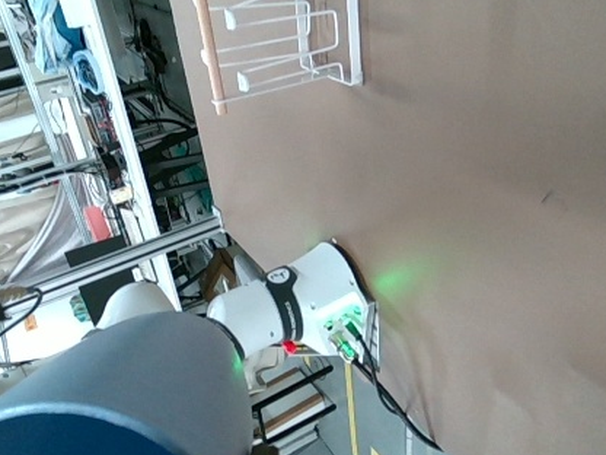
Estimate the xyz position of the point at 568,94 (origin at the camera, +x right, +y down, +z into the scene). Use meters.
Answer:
(0.228, -0.114, 0.500)

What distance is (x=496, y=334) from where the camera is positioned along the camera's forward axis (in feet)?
2.262

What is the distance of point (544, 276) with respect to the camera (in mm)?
591

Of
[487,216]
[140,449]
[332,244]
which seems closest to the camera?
[140,449]

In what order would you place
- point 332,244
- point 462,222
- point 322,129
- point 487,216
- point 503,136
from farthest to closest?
point 332,244 → point 322,129 → point 462,222 → point 487,216 → point 503,136

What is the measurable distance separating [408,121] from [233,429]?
2.005 ft

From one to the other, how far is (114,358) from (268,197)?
1.091 m

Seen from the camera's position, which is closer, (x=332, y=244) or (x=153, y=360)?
(x=153, y=360)

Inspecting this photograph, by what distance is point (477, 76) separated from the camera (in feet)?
1.924

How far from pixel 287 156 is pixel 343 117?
0.244 metres

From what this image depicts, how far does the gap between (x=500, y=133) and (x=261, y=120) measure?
62.3cm

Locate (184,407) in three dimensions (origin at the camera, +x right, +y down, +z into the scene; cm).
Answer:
(-2.8, 4.3, 13.1)

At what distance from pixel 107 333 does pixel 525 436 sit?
2.211 feet

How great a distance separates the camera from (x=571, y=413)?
61.4cm

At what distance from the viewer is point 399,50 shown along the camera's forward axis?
26.81 inches

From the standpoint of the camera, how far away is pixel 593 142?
19.40 inches

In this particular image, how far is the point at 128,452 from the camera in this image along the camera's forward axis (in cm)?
19.2

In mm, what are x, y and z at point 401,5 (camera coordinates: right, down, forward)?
(109, -248, 654)

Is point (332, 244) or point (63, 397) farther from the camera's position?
point (332, 244)

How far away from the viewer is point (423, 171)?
0.715 m

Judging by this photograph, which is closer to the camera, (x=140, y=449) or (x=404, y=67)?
(x=140, y=449)

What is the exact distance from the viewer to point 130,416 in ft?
0.379

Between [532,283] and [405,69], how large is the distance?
0.285m
